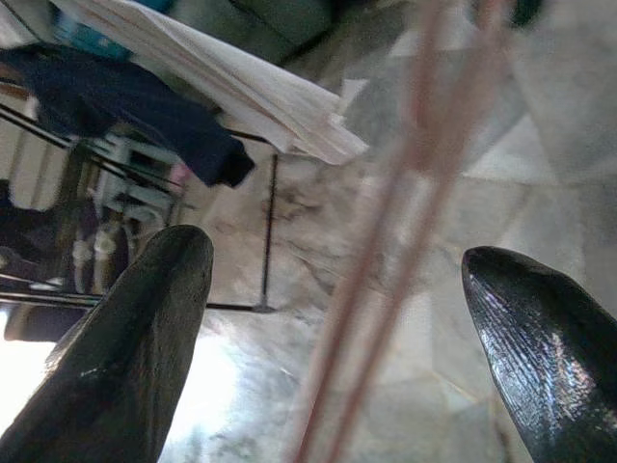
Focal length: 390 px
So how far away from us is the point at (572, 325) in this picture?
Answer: 6.3 cm
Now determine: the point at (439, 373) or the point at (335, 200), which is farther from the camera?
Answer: the point at (335, 200)
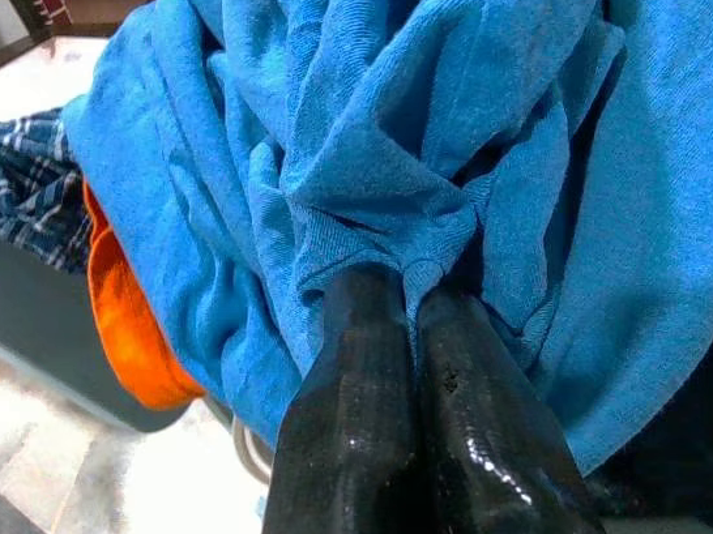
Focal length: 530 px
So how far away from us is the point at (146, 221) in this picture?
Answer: 16.4 cm
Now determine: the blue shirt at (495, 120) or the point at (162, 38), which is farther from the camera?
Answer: the point at (162, 38)
